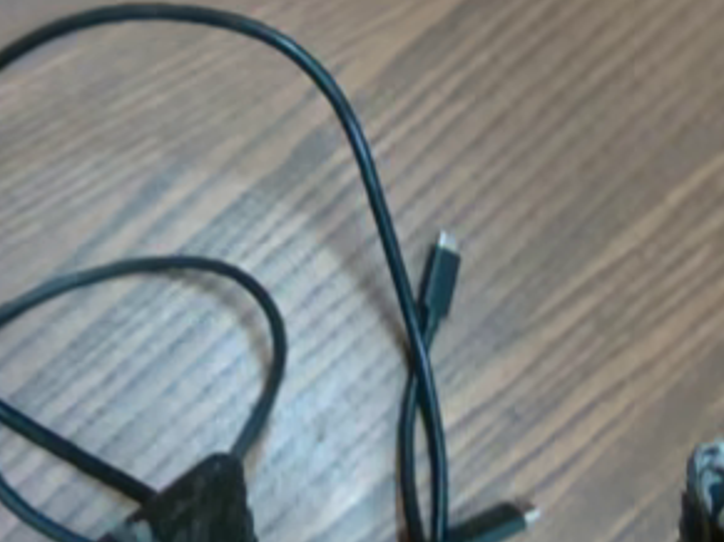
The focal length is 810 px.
Looking at this photo, what's the depth of the surface at (498,302)? In m, please. Roughly is fine.
0.29 metres
Looking at this photo, what's the depth of the surface at (302,140)? In m, please. Roughly is fine.
0.30 metres
Looking at this photo, what's the depth of the surface at (332,185)? In m, please. Roughly is fine.
0.29 metres
Looking at this photo, what's the depth of the surface at (235,234)? In m, please. Roughly is fine.
0.28 metres
Looking at this photo, what's the depth of the surface at (461,147)? In m, please. Roughly is fine.
0.30 metres
Looking at this photo, what's the depth of the surface at (695,451)? In m, please. Roughly is fine.
0.28 metres
Can you tell how far the surface at (175,192) is from the camera? In m, please. Roughly is fine.
0.28 metres
